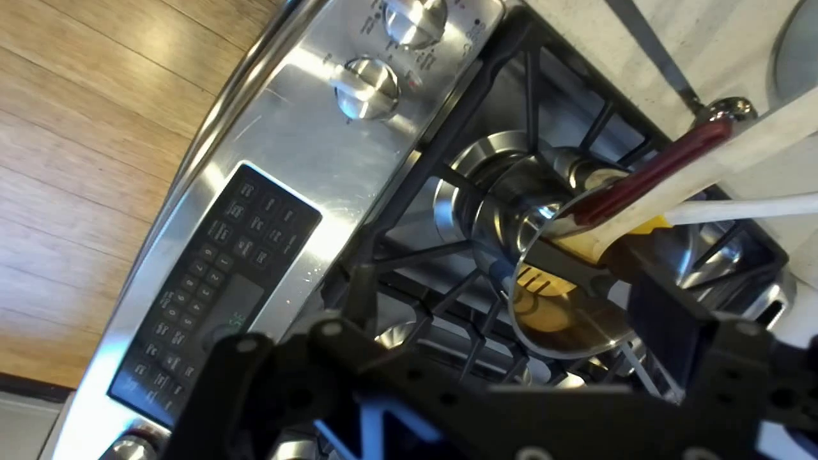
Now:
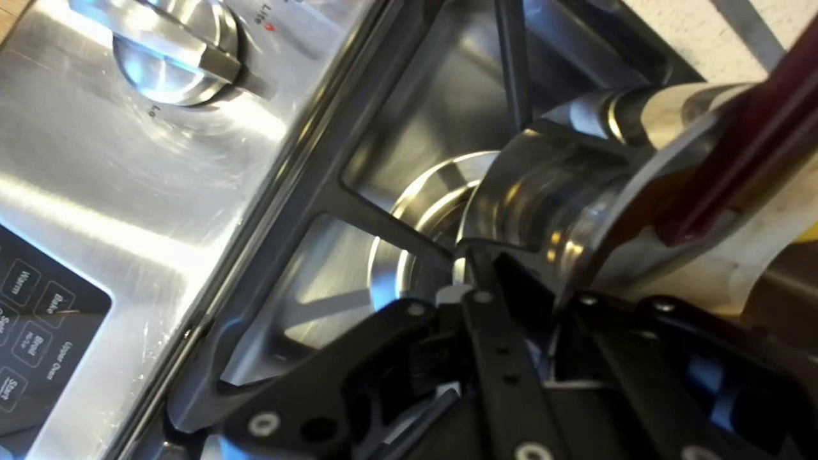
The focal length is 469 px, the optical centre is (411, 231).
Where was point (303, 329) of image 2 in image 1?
[394, 231]
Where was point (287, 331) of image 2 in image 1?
[386, 231]
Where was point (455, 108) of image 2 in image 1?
[492, 107]
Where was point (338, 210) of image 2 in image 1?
[439, 175]
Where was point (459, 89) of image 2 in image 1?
[495, 96]
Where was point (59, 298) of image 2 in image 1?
[290, 212]
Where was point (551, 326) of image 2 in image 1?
on the gripper
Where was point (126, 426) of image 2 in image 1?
[325, 277]
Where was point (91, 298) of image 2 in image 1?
[309, 214]
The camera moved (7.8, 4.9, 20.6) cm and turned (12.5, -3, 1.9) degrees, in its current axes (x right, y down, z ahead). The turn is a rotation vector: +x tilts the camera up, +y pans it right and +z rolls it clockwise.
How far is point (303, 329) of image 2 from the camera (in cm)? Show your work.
Match in image 1: (394, 231)
Lens distortion: small
Corrected for the turn = (394, 231) rotated by (-12.5, 3, -1.9) degrees = (420, 335)
Shift in x = 420 - 303 = 117 px
Pixels from centre = 420 - 411 = 9 px
Depth = (focal length * move right - pixels from centre * move ahead) / shift = (469 * 7.8 - 9 * 20.6) / 117 = (3658.2 - 185.4) / 117 = 3472.8 / 117 = 29.7 cm
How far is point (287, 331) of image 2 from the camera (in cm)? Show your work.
Match in image 1: (386, 231)
Lens distortion: small
Corrected for the turn = (386, 231) rotated by (-12.5, 3, -1.9) degrees = (412, 335)
Shift in x = 412 - 287 = 125 px
Pixels from centre = 412 - 411 = 1 px
Depth = (focal length * move right - pixels from centre * move ahead) / shift = (469 * 7.8 - 1 * 20.6) / 125 = (3658.2 - 20.6) / 125 = 3637.6 / 125 = 29.1 cm
